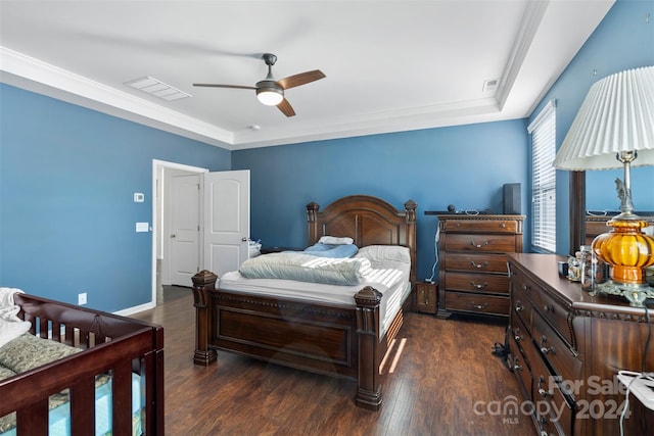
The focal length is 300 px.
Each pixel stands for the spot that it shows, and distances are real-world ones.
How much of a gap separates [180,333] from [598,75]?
424cm

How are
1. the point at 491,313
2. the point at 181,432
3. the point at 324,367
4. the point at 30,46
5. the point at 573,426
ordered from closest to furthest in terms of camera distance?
the point at 573,426
the point at 181,432
the point at 324,367
the point at 30,46
the point at 491,313

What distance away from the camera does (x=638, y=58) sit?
1565 mm

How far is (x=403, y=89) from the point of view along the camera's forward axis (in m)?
3.37

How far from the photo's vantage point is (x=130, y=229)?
3891mm

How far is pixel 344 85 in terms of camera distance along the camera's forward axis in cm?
327

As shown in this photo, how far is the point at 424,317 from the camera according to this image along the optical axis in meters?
3.75

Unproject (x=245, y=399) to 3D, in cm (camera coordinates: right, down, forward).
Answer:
(-56, 125, 204)

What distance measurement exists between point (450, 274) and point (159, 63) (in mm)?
3856

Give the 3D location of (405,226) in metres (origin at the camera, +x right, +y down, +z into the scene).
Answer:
(1.07, 0.11, 4.04)

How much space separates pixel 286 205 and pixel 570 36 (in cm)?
405

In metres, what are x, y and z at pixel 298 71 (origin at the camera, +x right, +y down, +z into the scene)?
(-0.28, -1.48, 2.98)

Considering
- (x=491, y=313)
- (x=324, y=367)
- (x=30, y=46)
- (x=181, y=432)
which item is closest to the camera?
(x=181, y=432)

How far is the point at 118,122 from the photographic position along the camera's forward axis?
147 inches

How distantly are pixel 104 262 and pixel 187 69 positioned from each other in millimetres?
2509

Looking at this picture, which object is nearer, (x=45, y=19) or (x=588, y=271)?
(x=588, y=271)

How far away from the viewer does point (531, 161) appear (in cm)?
367

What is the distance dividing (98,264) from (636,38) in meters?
5.06

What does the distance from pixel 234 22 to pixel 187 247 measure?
4.16m

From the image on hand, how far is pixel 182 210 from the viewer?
17.7 feet

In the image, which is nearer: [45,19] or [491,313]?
[45,19]

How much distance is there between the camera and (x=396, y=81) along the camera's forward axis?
3.17m

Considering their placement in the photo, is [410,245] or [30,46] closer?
[30,46]
